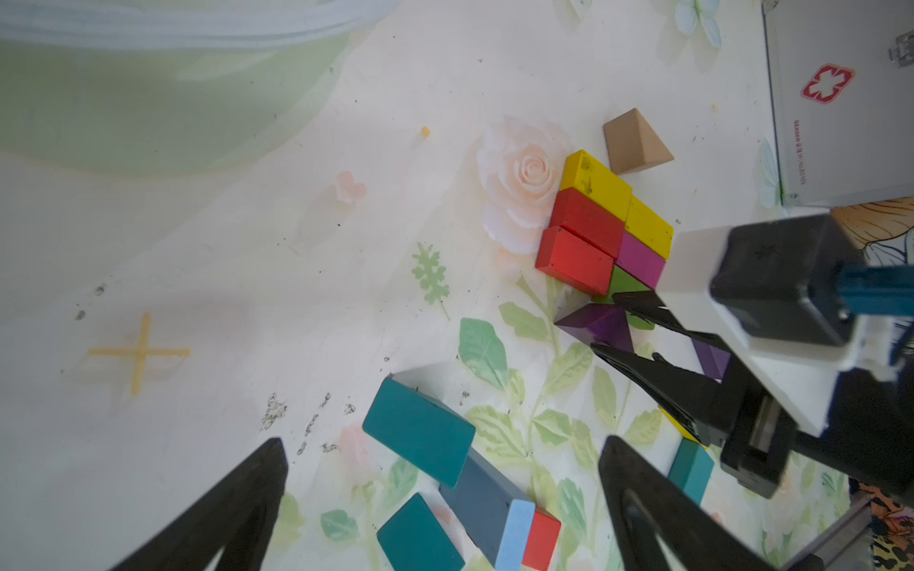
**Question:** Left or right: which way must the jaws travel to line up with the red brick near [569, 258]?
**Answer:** right

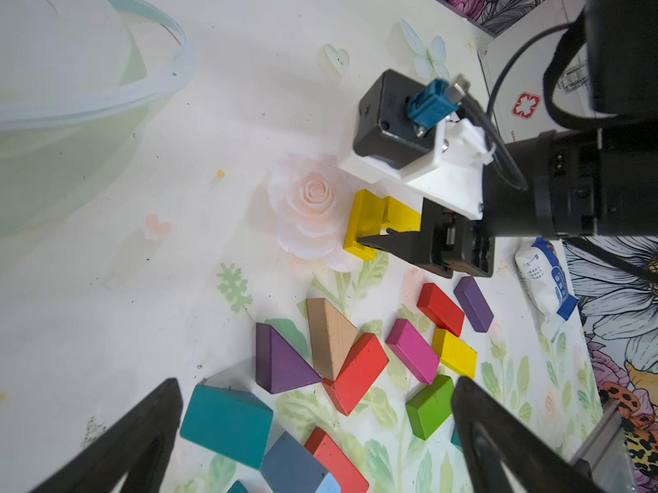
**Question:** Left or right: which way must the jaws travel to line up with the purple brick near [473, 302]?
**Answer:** right

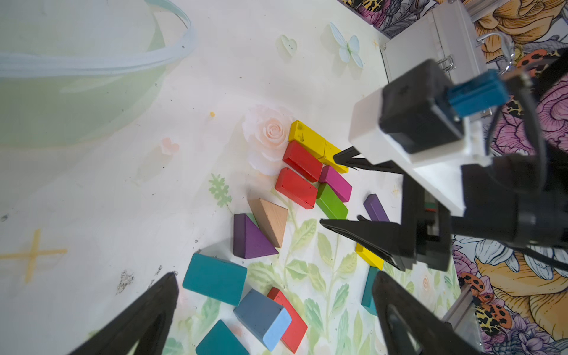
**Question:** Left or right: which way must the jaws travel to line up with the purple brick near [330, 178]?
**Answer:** right

